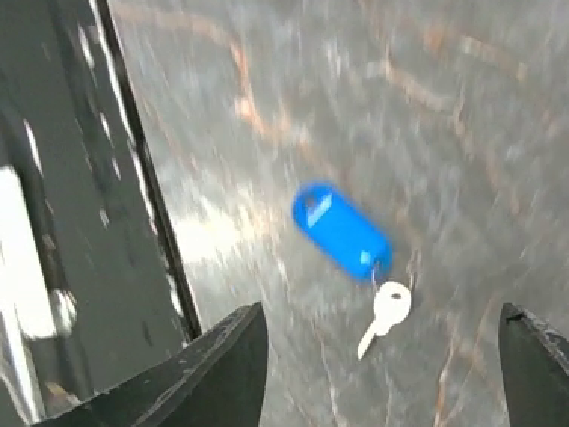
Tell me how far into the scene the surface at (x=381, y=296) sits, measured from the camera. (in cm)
26.6
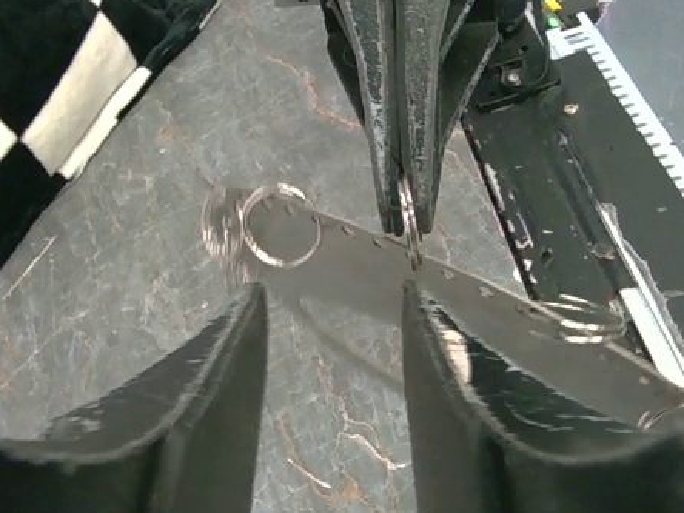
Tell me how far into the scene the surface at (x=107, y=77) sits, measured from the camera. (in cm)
64.2
